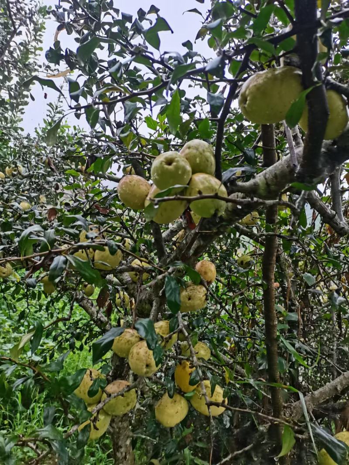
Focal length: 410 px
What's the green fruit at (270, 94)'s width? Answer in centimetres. Approx. 7 cm.
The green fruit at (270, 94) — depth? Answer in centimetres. Approx. 53 cm.
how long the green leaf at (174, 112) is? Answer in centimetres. Approx. 6 cm.
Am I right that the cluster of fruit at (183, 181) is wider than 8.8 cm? Yep.
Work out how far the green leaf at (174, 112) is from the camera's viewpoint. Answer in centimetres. Approx. 54 cm.
